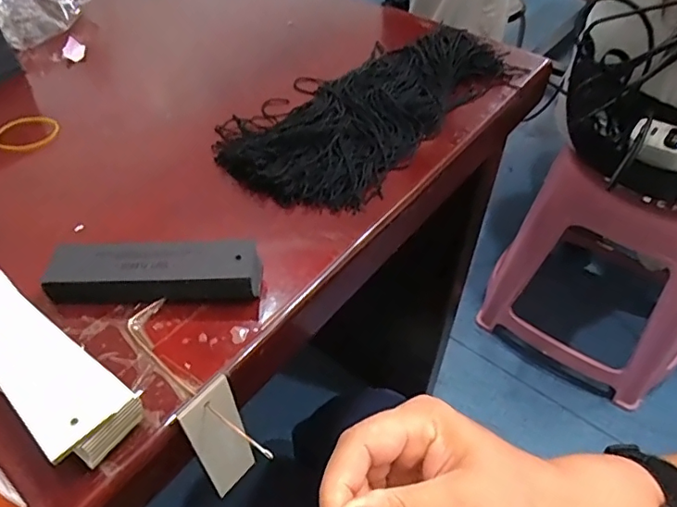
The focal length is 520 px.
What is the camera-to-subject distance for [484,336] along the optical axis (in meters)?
1.159

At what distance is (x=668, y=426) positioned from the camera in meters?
1.014

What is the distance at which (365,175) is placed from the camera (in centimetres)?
39.5

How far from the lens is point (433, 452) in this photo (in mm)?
239

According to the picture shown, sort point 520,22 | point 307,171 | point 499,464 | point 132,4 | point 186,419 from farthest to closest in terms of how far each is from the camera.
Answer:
point 520,22
point 132,4
point 307,171
point 186,419
point 499,464

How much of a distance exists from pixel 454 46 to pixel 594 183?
1.573ft

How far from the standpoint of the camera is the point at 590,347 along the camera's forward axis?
1.159 metres

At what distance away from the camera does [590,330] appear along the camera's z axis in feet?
3.782

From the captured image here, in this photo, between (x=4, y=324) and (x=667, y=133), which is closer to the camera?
(x=4, y=324)

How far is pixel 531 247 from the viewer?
3.380ft

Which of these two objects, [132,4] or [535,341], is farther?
[535,341]

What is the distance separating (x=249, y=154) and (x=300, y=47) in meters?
0.208

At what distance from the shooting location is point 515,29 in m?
1.674

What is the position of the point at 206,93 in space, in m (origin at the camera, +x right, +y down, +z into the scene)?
(-0.130, -0.158, 0.519)

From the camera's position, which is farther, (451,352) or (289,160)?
(451,352)

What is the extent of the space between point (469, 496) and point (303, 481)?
777 millimetres

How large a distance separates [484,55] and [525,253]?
2.087ft

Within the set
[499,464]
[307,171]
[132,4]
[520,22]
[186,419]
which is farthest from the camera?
[520,22]

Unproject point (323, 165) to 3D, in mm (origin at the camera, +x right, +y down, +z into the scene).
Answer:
(-11, -66, 390)

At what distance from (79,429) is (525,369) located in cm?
100.7

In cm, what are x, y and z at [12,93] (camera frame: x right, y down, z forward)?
(-31.3, -15.3, 50.2)

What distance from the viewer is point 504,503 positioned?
0.748 ft
